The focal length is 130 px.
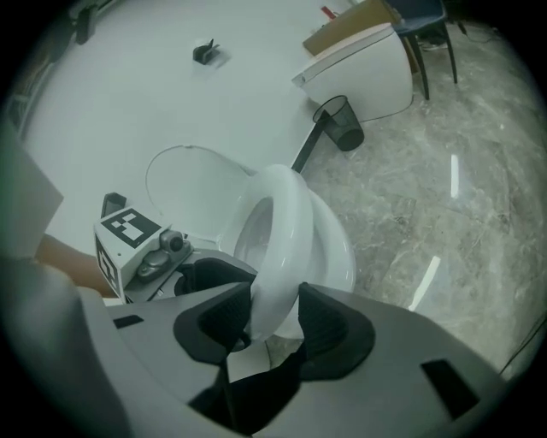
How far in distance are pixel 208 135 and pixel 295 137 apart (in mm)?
623

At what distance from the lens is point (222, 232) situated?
519mm

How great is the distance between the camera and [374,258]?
404mm

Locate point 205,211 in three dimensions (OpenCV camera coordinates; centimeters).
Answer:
(-27.7, -3.4, 48.7)

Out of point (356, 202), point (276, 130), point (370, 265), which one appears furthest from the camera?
point (276, 130)

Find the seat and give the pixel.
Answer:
(278, 230)

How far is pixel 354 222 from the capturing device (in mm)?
524

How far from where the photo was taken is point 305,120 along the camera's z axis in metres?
0.875

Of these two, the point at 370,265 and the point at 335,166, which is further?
the point at 335,166

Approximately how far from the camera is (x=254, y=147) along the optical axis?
785 millimetres

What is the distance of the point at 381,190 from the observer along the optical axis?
46.4 cm

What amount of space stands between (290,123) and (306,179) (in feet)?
1.462

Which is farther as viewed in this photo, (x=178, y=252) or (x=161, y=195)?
(x=161, y=195)

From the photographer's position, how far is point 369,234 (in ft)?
1.479

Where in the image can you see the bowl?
(338, 252)

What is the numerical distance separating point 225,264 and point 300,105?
1.196 metres

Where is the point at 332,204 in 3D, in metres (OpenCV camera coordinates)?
(0.312, -0.086, 0.656)

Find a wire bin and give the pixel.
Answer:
(342, 119)

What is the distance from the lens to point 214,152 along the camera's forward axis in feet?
1.442

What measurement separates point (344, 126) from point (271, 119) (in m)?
0.487
